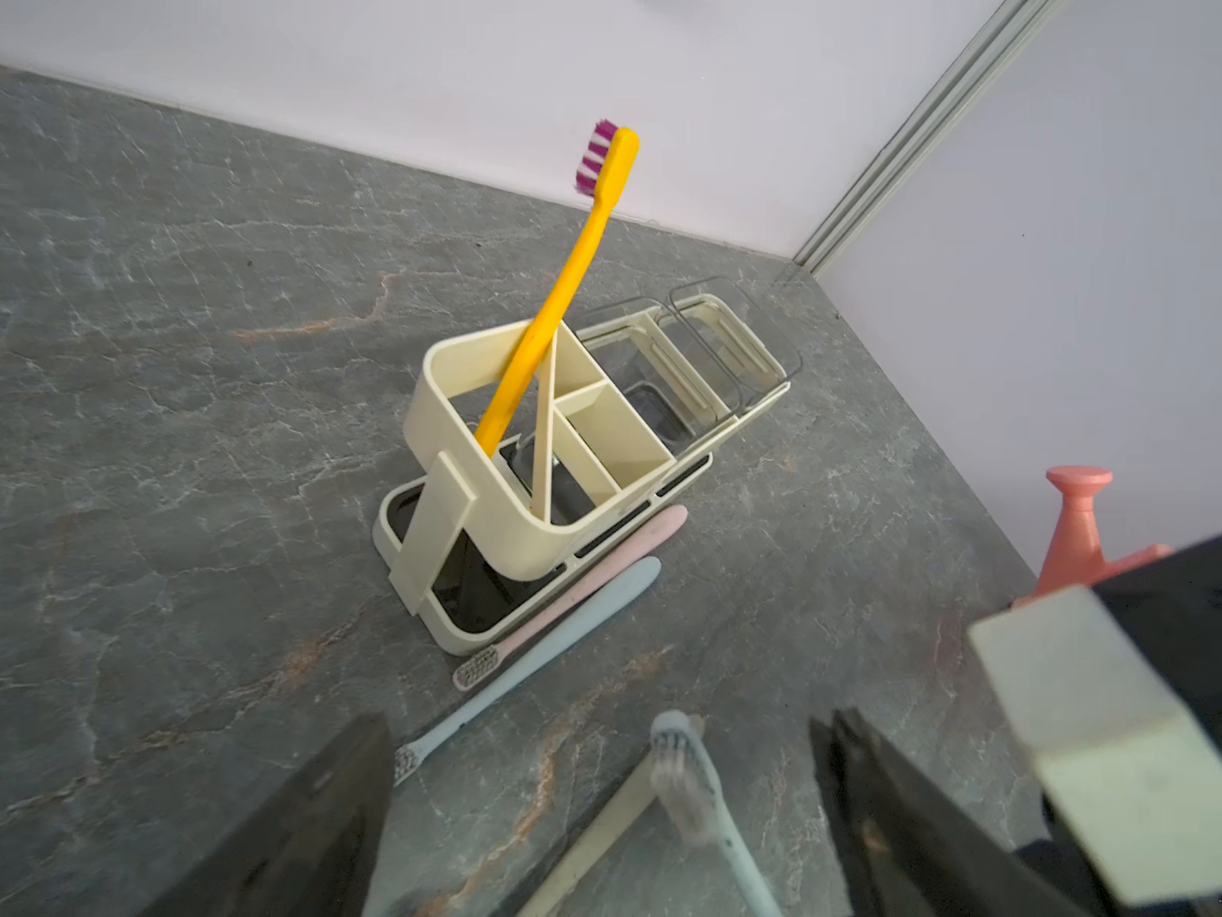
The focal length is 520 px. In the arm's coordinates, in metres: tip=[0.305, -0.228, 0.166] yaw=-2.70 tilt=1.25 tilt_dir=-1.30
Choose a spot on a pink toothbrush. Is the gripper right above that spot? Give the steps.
Pink toothbrush: at (615, 561)
Where the gripper would land: (420, 851)
Offset right in the picture: about 0.082 m
Offset up in the picture: about 0.135 m
Picture right, in the arm's axes = (cos(yaw), sin(yaw)) = (cos(-2.70), sin(-2.70)) = (-0.904, -0.427)
Picture up, in the arm's axes = (-sin(yaw), cos(yaw)) = (0.427, -0.904)
Move = offset right * picture right + offset up * picture up = 0.082 * (-0.904, -0.427) + 0.135 * (0.427, -0.904) = (-0.016, -0.157) m
Target = tip + move = (0.305, -0.228) + (-0.016, -0.157) = (0.289, -0.385) m
Distance to move = sqrt((-0.016)^2 + (-0.157)^2) = 0.158 m
Lined up (within 0.02 m)? 0.158 >= 0.02, so no
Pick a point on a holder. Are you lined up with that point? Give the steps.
Holder: at (490, 491)
Where the gripper would land: (420, 851)
Offset right in the picture: about -0.019 m, ignoring height (the point only appears right of the landing spot because of the viewpoint)
Offset up in the picture: about 0.075 m
Picture right, in the arm's axes = (cos(yaw), sin(yaw)) = (cos(-2.70), sin(-2.70)) = (-0.904, -0.427)
Picture up, in the arm's axes = (-sin(yaw), cos(yaw)) = (0.427, -0.904)
Move = offset right * picture right + offset up * picture up = -0.019 * (-0.904, -0.427) + 0.075 * (0.427, -0.904) = (0.049, -0.060) m
Target = tip + move = (0.305, -0.228) + (0.049, -0.060) = (0.354, -0.288) m
Distance to move = sqrt(0.049^2 + (-0.060)^2) = 0.077 m
Lined up (within 0.02 m)? 0.077 >= 0.02, so no
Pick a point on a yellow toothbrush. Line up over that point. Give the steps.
Yellow toothbrush: at (570, 277)
Where the gripper would land: (420, 851)
Offset right in the picture: about -0.008 m, ignoring height (the point only appears right of the landing spot because of the viewpoint)
Offset up in the picture: about 0.153 m
Picture right, in the arm's axes = (cos(yaw), sin(yaw)) = (cos(-2.70), sin(-2.70)) = (-0.904, -0.427)
Picture up, in the arm's axes = (-sin(yaw), cos(yaw)) = (0.427, -0.904)
Move = offset right * picture right + offset up * picture up = -0.008 * (-0.904, -0.427) + 0.153 * (0.427, -0.904) = (0.073, -0.135) m
Target = tip + move = (0.305, -0.228) + (0.073, -0.135) = (0.378, -0.363) m
Distance to move = sqrt(0.073^2 + (-0.135)^2) = 0.153 m
Lined up before moving (within 0.02 m)? 0.153 >= 0.02, so no
